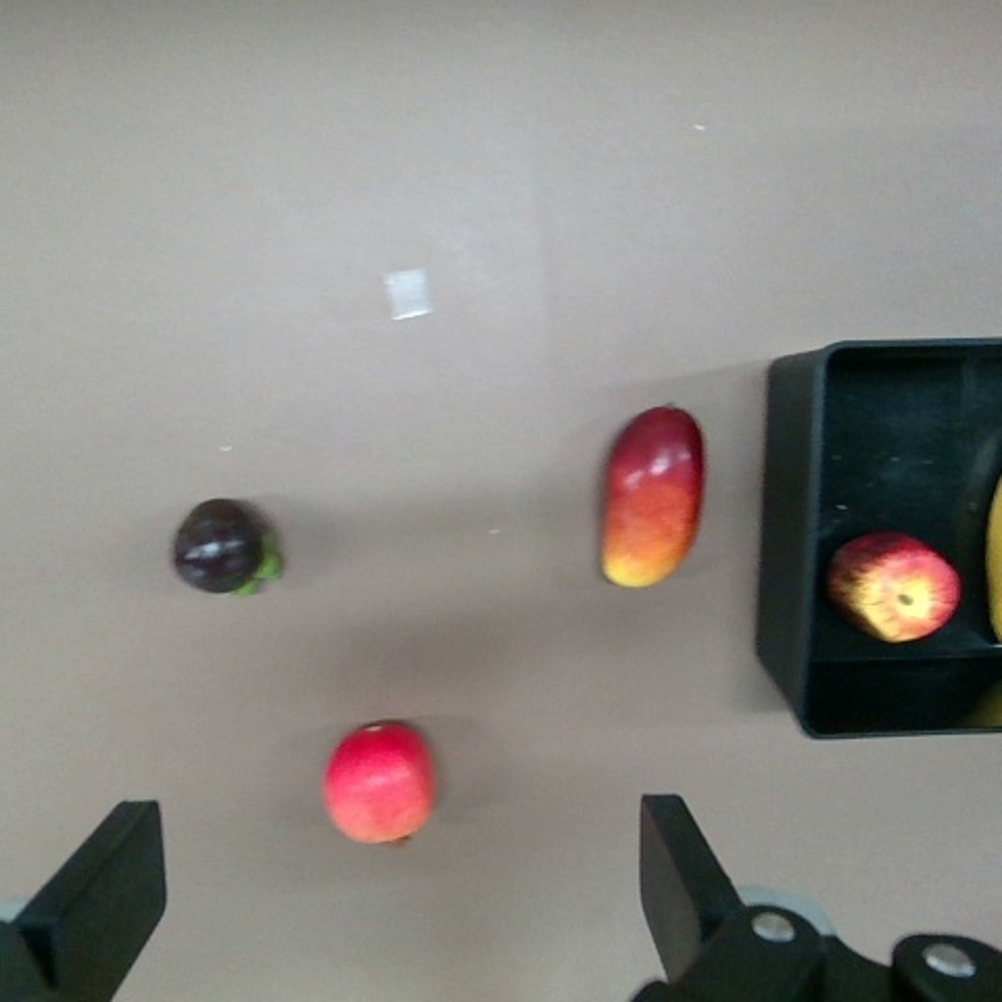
Not the length, the width: how wide is the dark purple fruit @ [222, 537]? Report lengths in centimetres. Answer in JSON.
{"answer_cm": 6}

What's the straight distance from the apple @ [894, 585] over to the box @ [890, 433]? Report lengths in centimetres. Answer in JSON.
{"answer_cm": 11}

